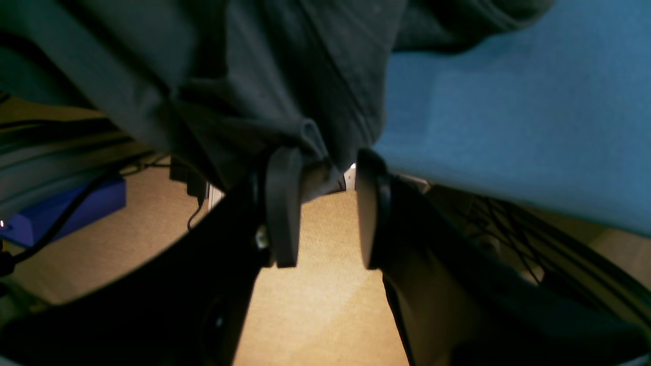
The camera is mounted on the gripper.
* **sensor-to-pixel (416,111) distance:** 0.14 meters
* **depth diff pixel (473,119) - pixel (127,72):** 0.02 meters
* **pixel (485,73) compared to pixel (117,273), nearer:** pixel (485,73)
